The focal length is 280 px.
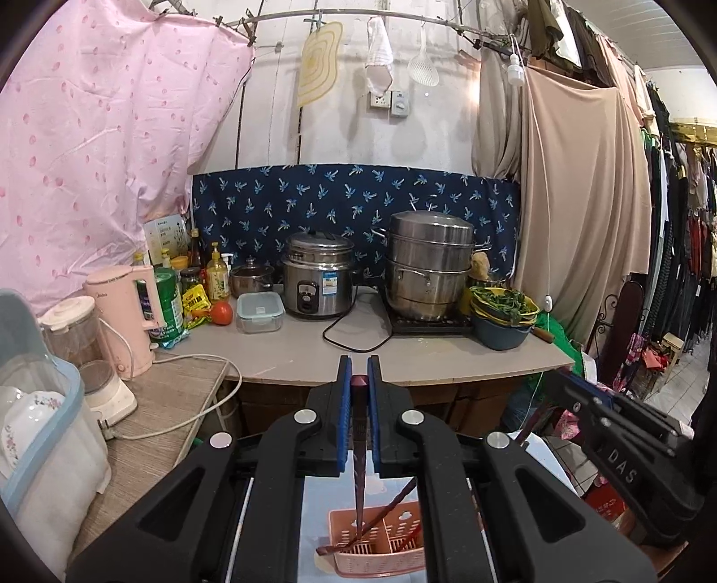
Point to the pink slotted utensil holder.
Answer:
(381,556)

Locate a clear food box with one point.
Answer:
(260,311)

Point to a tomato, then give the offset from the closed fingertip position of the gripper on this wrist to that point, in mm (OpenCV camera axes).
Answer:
(222,311), offset (-437, 32, 674)

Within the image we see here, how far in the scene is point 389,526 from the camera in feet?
0.834

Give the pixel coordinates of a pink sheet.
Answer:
(98, 134)

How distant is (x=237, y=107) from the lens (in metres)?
0.956

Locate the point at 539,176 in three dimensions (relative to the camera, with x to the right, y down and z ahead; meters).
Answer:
(0.767, -0.485, 0.915)

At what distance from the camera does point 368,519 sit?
23.9 cm

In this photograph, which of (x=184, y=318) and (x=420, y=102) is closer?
(x=184, y=318)

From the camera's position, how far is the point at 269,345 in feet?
2.441

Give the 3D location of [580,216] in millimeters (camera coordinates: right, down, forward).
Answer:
(1014, -340, 927)

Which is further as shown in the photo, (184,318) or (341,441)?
(184,318)

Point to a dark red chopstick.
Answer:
(359, 453)

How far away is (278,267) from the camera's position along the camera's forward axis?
1.127m

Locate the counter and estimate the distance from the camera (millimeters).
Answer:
(448, 354), 764 millimeters

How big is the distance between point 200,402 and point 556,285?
144.3cm

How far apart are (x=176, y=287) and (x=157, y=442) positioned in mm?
454

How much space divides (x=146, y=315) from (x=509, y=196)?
1.392 meters

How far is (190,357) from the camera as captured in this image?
592 mm

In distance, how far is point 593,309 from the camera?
100.2 centimetres

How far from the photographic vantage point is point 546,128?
0.830 meters

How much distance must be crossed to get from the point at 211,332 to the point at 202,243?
46.6 cm

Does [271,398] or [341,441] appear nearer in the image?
[341,441]
